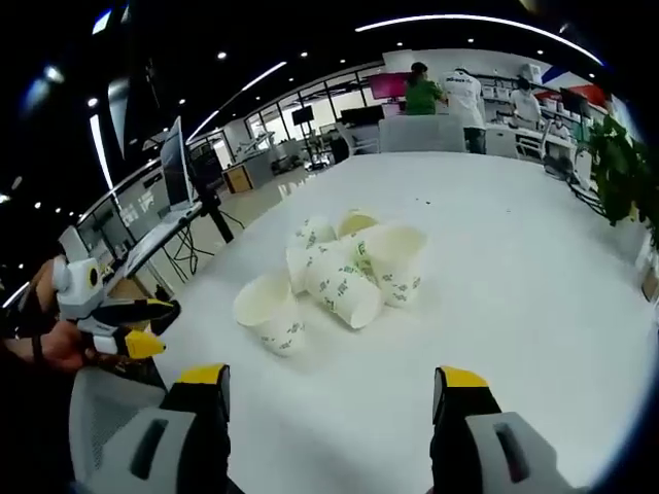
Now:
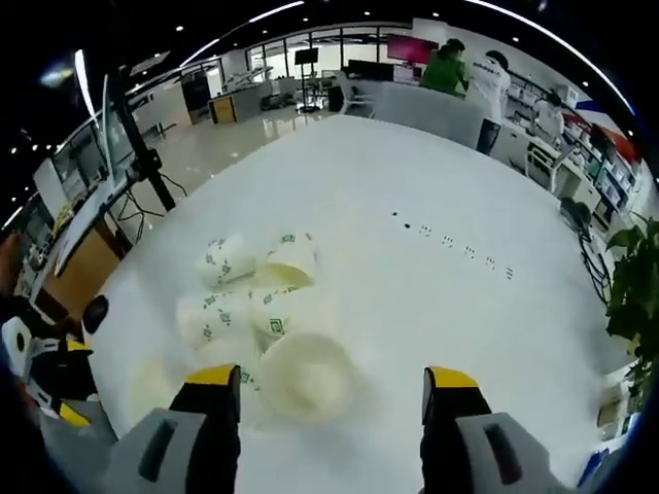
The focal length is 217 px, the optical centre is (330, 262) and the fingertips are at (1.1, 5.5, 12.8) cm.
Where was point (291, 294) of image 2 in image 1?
[368, 229]
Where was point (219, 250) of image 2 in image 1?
[306, 226]
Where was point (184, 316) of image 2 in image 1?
[293, 259]
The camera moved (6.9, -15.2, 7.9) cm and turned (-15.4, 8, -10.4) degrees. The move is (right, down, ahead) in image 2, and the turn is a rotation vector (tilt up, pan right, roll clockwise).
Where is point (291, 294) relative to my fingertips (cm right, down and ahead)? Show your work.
Match in image 1: (368, 229)
Lens distortion: small
With the camera's turn undone = (368, 229) rotated by (15.4, -8, 10.4) degrees = (350, 172)
Shift in y = 172 - 294 = -122 px
Pixels from centre = 172 - 262 = -90 px
Depth = (focal length * move down - pixels from centre * move ahead) / shift = (217 * (-15.2) - (-90) * 7.9) / (-122) = (-3298.4 - (-711)) / (-122) = -2587.4 / (-122) = 21.2 cm
Right of the camera = (x - centre x) * depth / focal length = (291 - 330) * 21.2 / 217 = -3.8 cm
Down from the camera = (y - centre y) * depth / focal length = (294 - 262) * 21.2 / 217 = 3.1 cm
From the fingertips = (right, down, depth) - fingertips = (-3.8, 3.1, 21.2) - (1.1, 5.5, 12.8) = (-4.9, -2.4, 8.4) cm
Is that point where the fingertips would close? no
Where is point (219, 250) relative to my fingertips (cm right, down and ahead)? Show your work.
Match in image 1: (306, 226)
Lens distortion: small
With the camera's turn undone = (306, 226) rotated by (15.4, -8, 10.4) degrees = (284, 153)
Shift in y = 153 - 250 = -97 px
Pixels from centre = 153 - 262 = -109 px
Depth = (focal length * move down - pixels from centre * move ahead) / shift = (217 * (-15.2) - (-109) * 7.9) / (-97) = (-3298.4 - (-861.1)) / (-97) = -2437.3 / (-97) = 25.1 cm
Right of the camera: about -14.0 cm
Down from the camera: about -1.5 cm
From the fingertips = (right, down, depth) - fingertips = (-14.0, -1.5, 25.1) - (1.1, 5.5, 12.8) = (-15.1, -7.0, 12.3) cm
Is that point where the fingertips would close? no
